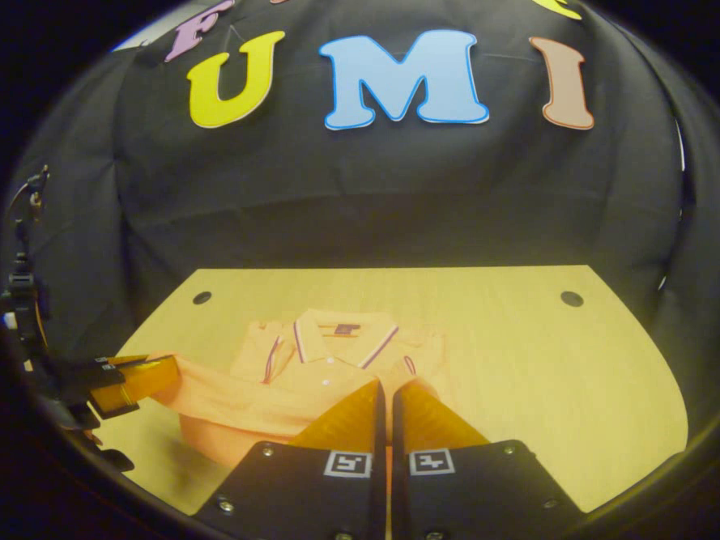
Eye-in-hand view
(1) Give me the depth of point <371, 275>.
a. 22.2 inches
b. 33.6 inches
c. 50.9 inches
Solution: a.
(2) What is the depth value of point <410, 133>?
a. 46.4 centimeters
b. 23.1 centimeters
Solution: a.
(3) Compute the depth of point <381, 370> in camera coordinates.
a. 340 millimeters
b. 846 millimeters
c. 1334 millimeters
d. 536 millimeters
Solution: a.
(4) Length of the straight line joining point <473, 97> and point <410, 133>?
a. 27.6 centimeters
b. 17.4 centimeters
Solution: b.
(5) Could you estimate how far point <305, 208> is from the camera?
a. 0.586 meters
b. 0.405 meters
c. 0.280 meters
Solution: a.
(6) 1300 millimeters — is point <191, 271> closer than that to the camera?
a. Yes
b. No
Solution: a.
